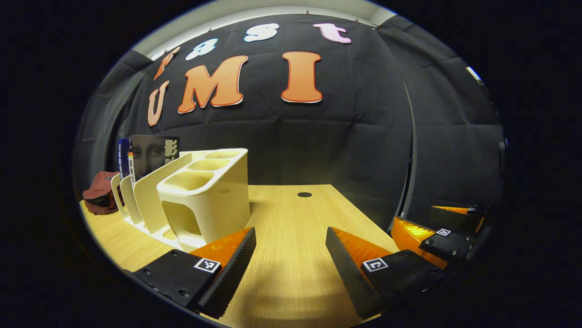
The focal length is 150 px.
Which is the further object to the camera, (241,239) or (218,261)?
(241,239)

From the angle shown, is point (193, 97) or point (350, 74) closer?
point (350, 74)

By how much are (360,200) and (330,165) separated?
0.215 m

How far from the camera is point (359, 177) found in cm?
50.6

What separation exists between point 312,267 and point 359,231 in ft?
0.437

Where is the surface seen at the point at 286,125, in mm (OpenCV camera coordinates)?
(-14, -164, 492)

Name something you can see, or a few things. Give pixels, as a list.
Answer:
- cream bookshelf (195, 196)
- wooden desk (291, 214)
- dark red schoolbag (101, 198)

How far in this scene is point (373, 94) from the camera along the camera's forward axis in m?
0.379

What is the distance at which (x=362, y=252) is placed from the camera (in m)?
0.078

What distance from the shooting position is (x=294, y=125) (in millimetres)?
489

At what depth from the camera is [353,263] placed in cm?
6.6

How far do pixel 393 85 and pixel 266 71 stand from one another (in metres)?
0.469

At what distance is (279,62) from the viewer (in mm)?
408

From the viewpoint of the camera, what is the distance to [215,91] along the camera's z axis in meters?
0.438

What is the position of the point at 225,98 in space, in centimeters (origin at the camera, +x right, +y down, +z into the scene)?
(-24.2, -28.8, 44.3)

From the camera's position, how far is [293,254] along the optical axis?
20.2 centimetres

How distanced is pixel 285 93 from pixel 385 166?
466mm

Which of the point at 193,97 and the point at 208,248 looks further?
the point at 193,97
